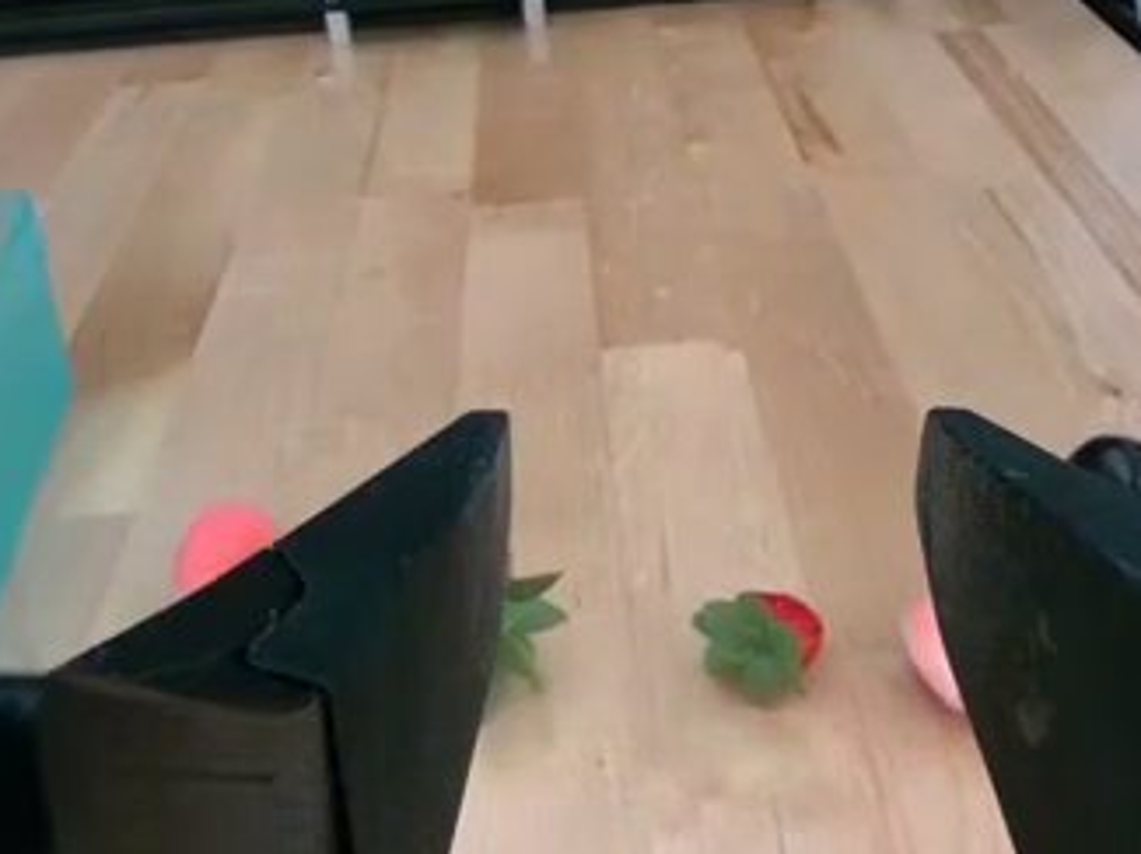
The width of the strawberry at (761, 628) is 26 mm.
